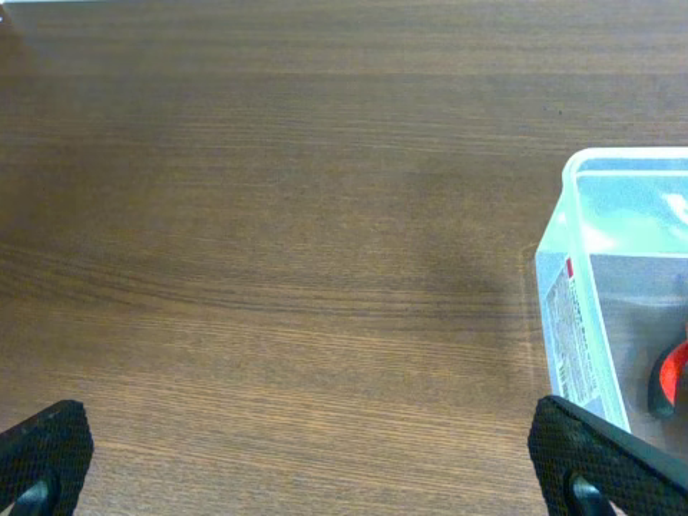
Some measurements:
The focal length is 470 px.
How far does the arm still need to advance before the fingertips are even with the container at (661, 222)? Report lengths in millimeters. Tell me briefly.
Approx. 217 mm.
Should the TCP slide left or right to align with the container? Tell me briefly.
It's right for the container.
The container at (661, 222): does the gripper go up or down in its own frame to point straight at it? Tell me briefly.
It's down in the gripper's frame.
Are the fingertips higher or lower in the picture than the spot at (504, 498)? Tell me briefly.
In the picture, the fingertips appear higher than the spot at (504, 498).
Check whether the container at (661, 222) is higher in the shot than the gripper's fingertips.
Yes.
